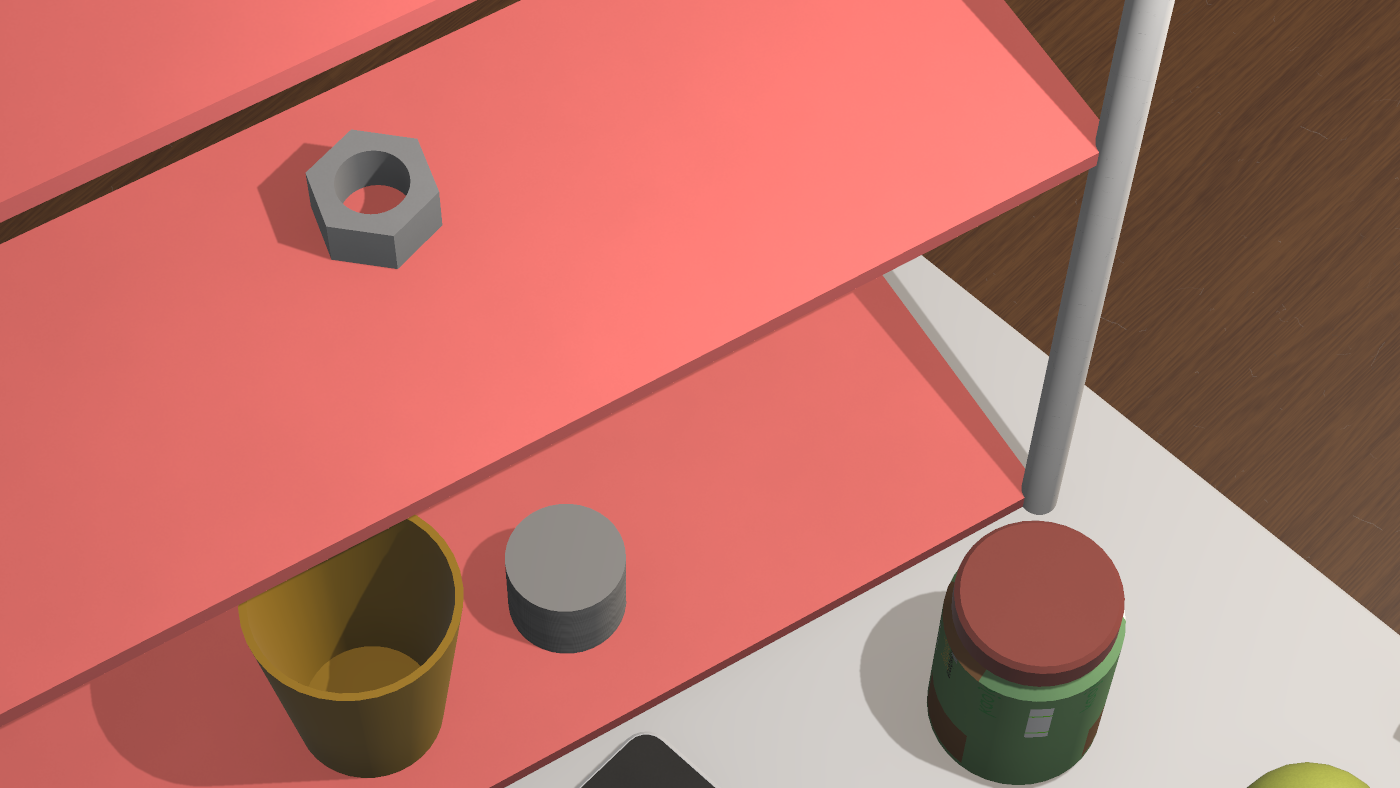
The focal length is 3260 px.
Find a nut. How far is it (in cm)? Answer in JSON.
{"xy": [363, 170], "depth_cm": 107.7}
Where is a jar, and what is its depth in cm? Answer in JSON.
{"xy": [1026, 652], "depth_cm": 117.1}
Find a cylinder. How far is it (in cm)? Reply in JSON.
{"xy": [566, 578], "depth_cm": 124.8}
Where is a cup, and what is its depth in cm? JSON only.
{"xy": [363, 647], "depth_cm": 126.8}
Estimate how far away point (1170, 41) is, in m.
2.181
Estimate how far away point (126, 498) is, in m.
1.025
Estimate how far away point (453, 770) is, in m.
1.248
